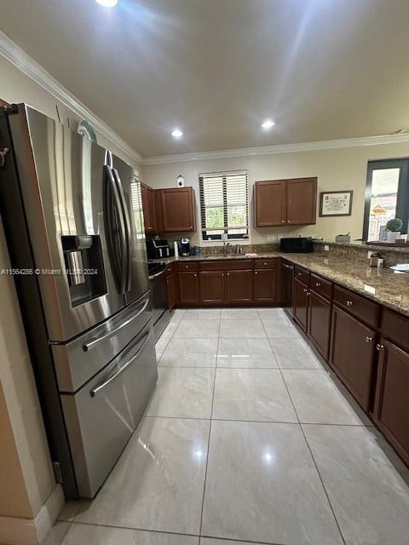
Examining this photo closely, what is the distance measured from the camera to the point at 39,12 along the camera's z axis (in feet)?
4.72

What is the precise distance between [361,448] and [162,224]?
12.6 feet

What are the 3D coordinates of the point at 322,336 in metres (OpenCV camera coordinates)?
(1.13, 0.62, 2.15)

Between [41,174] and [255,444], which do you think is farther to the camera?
[255,444]

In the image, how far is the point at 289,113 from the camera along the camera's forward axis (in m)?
2.85

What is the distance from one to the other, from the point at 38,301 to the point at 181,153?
399cm

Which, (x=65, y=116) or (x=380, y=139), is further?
(x=380, y=139)

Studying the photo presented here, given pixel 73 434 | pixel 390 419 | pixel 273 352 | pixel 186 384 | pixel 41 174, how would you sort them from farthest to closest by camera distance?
1. pixel 273 352
2. pixel 186 384
3. pixel 390 419
4. pixel 73 434
5. pixel 41 174

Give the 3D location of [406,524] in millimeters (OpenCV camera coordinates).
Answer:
(904, 1134, 1008)

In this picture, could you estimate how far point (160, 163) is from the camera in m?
4.32

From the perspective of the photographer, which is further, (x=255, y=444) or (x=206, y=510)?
(x=255, y=444)

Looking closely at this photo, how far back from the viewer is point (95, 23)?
5.01 ft

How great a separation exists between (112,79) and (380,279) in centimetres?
291

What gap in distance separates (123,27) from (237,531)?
302 centimetres

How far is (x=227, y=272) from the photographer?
3.83 metres

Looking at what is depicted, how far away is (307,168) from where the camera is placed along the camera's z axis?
406cm

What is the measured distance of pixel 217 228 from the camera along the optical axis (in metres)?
4.43

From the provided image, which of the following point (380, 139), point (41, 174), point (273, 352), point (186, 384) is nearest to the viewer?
point (41, 174)

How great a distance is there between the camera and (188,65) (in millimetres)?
1934

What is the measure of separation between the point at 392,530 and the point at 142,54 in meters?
3.29

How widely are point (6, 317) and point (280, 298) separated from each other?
358 cm

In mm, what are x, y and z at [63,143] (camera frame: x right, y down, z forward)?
(-612, -560, 975)

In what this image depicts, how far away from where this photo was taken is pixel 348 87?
2.35m
